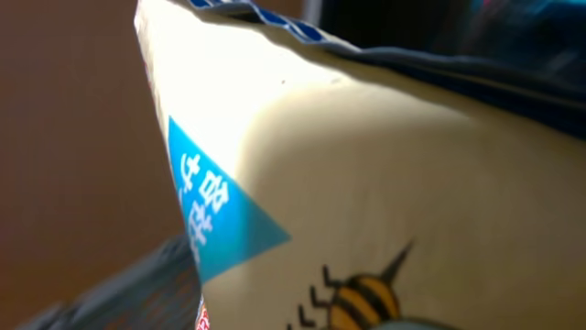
What's the range from the camera to the spot at pixel (110,310)? Answer in a sentence.
That's 0.279 metres.
How far does the camera sit from the spot at pixel (3,224)? Tell me briefly.
Approximately 0.332 metres.
Quick check: how far is the spot at pixel (3,224) from the spot at pixel (165,255)? Tell me briefly.
Close to 0.196 metres.
Estimate how far the spot at pixel (110,310) lies from the spot at pixel (90,300) in the physical scene. Tell me briefly.
Roughly 0.020 metres in a straight line.
How far away from the viewer does the spot at pixel (165,255) sit? Tell me briefly.
Roughly 0.310 metres from the viewpoint.
The spot at pixel (90,300): more than 0.1 metres from the lens or not?
yes
